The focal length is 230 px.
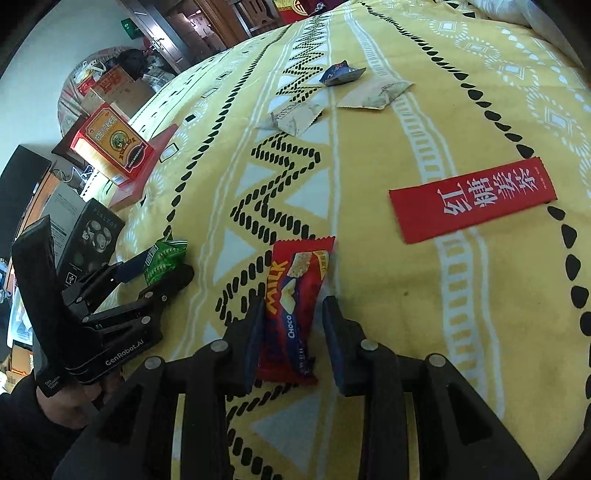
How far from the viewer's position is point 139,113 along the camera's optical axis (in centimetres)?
78.0

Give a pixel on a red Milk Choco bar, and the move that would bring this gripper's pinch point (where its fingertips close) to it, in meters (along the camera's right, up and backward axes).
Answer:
(296,307), offset (0.000, 0.008, 0.025)

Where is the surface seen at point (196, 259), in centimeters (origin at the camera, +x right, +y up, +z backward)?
(-7.8, -1.1, -16.9)

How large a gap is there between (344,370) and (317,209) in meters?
0.099

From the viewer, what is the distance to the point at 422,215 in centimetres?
10.9

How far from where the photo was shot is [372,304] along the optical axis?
0.103 metres

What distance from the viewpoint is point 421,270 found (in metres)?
0.099

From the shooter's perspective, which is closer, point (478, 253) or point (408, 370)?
point (408, 370)

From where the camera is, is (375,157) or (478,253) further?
(375,157)

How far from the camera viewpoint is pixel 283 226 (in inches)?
5.79

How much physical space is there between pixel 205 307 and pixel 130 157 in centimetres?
32.6

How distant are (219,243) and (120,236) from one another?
21.7cm

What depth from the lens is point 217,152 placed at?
0.792 ft

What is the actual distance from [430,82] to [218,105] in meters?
0.333

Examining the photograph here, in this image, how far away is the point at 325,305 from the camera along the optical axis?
0.345ft

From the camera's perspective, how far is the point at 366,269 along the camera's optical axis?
0.365 ft

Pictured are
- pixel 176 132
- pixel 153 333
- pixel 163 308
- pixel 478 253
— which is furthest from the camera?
pixel 176 132

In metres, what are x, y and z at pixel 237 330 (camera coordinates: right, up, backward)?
(-0.024, -0.035, -0.088)

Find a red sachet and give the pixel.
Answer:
(473, 199)
